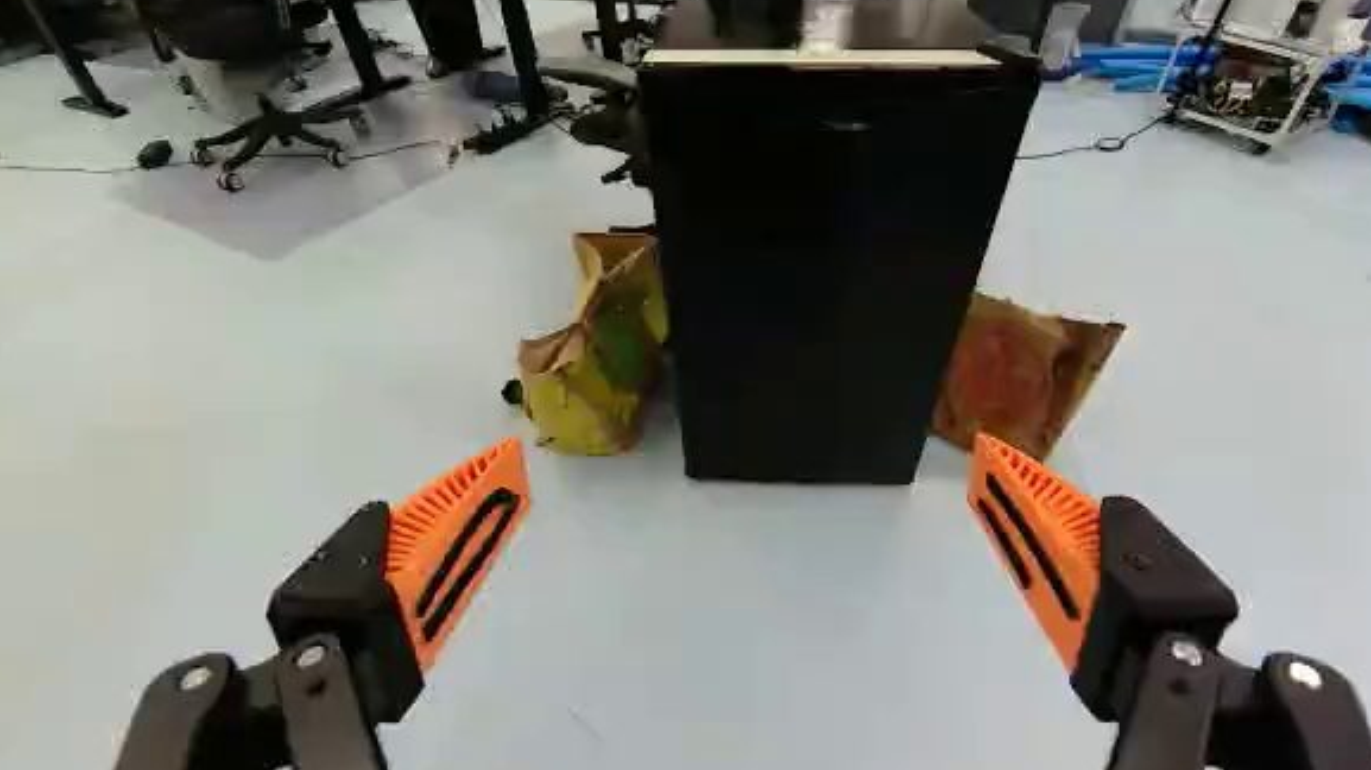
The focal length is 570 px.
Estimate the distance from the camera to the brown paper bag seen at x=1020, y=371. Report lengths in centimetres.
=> 110.0 cm
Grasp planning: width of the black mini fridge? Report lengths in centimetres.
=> 44.3 cm
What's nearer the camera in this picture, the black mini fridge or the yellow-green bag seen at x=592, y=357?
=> The black mini fridge
